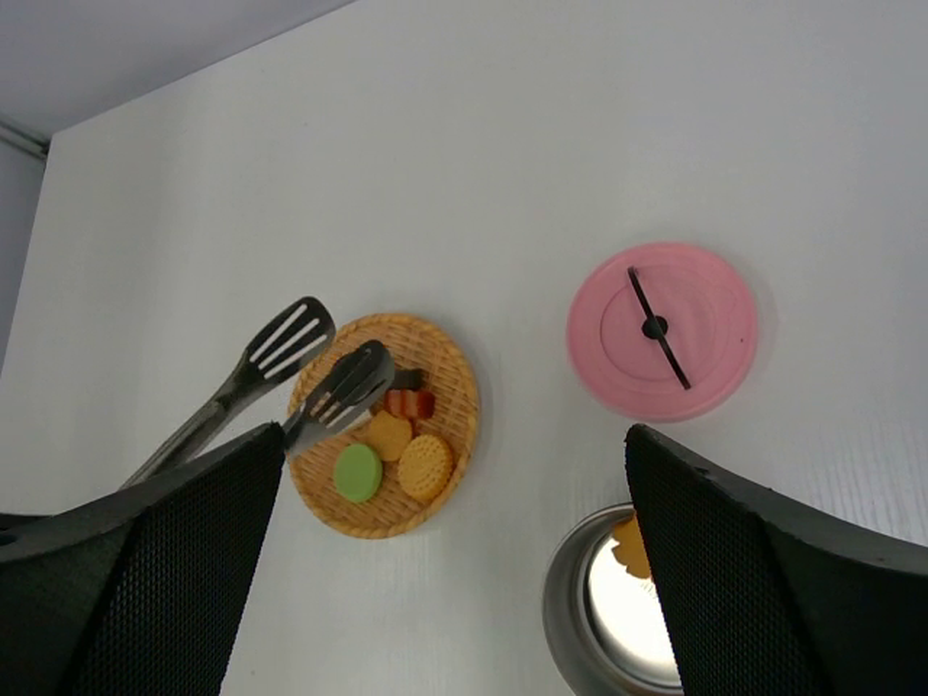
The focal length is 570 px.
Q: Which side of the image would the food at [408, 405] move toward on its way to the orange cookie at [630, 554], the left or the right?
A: right
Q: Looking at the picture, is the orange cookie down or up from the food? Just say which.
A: down
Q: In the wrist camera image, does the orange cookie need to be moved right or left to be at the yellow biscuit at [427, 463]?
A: left
